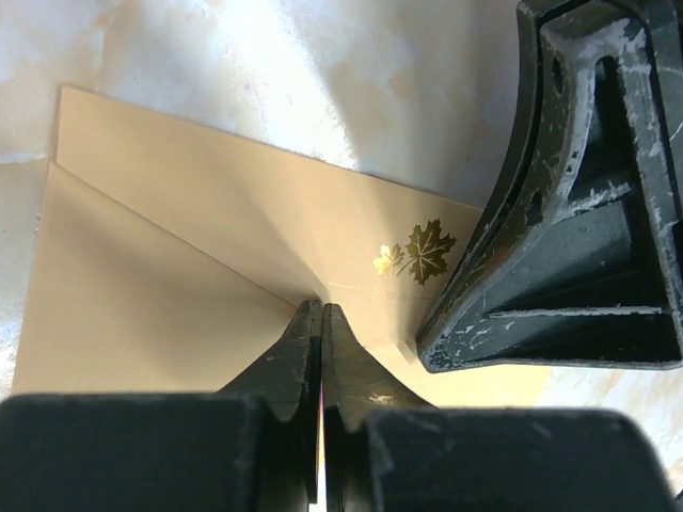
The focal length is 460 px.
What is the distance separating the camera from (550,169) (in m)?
0.11

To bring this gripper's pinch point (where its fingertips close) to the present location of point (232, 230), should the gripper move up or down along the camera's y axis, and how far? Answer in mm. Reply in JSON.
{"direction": "up", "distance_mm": 26}

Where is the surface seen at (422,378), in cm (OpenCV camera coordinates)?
(3.2, 4.9, 18.8)

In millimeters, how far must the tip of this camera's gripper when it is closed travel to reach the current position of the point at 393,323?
34

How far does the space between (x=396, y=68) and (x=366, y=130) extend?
2.0cm

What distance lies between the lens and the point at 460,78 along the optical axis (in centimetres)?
15.0

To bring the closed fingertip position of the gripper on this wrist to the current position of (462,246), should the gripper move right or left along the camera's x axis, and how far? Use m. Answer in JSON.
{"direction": "right", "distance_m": 0.051}

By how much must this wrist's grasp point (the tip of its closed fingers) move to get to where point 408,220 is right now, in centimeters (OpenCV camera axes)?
(3.0, -3.1, 0.8)

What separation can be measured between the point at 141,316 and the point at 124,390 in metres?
0.02

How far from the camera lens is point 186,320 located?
13.3 cm

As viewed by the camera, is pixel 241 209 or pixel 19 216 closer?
pixel 19 216

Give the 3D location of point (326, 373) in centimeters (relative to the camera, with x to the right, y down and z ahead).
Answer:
(-0.3, 2.3, 9.0)

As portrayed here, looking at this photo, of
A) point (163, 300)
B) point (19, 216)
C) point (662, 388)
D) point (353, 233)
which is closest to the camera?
point (19, 216)

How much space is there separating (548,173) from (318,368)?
7.1 centimetres

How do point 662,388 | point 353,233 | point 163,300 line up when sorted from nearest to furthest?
point 163,300 < point 353,233 < point 662,388

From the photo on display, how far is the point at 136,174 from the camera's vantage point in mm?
114

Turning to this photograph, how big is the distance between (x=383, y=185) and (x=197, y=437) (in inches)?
4.93

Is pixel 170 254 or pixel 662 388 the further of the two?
pixel 662 388

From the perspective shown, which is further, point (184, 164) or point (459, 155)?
point (459, 155)

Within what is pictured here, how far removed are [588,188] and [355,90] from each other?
2.66 inches

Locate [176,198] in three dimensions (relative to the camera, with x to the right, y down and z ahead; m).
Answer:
(-0.044, -0.015, 0.121)

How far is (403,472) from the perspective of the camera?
3.1 cm

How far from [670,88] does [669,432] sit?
1.060ft

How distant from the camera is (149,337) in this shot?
13.0 centimetres

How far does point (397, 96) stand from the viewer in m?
0.14

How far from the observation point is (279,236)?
0.452 ft

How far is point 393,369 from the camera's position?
0.586ft
